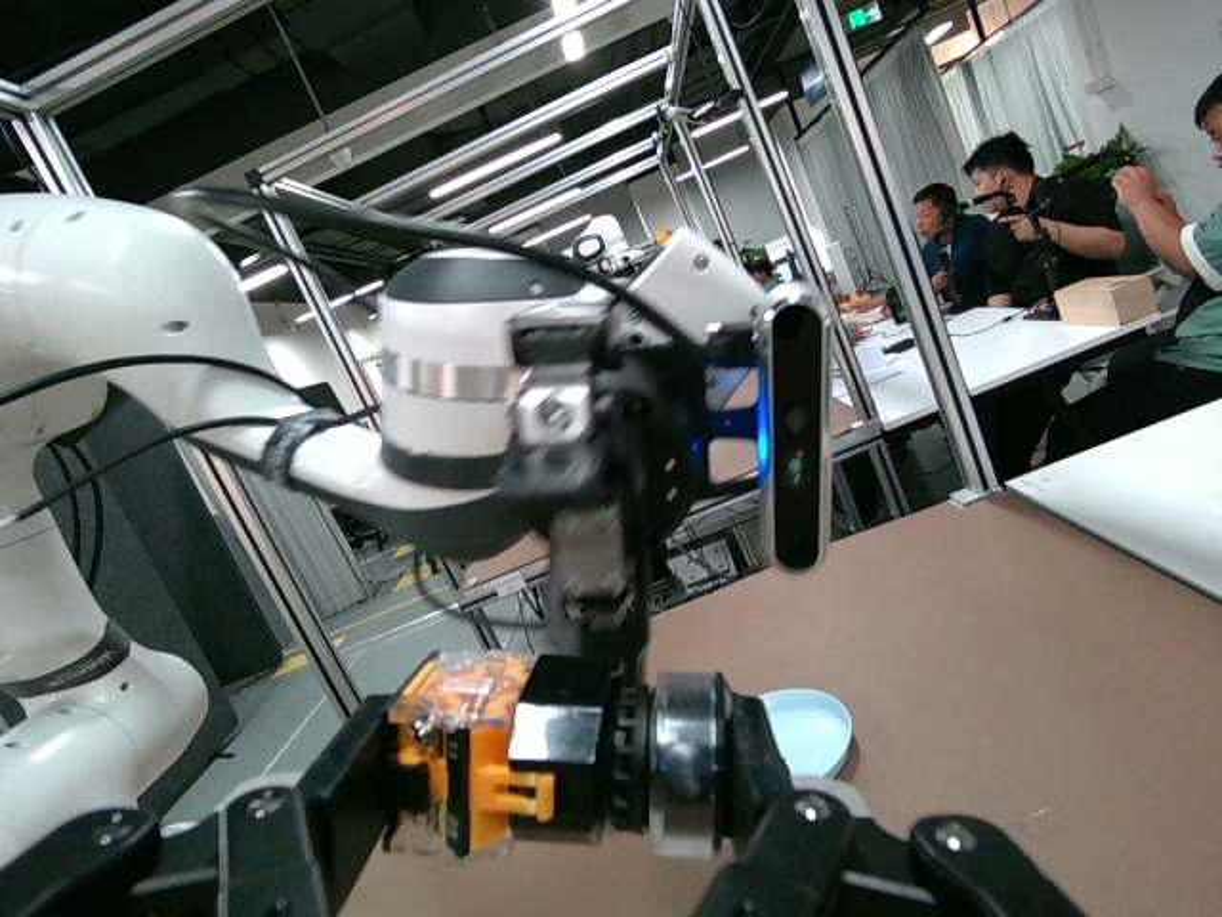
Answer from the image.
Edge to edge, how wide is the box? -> My estimate is 0.12m.
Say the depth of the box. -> It's about 1.88m away.
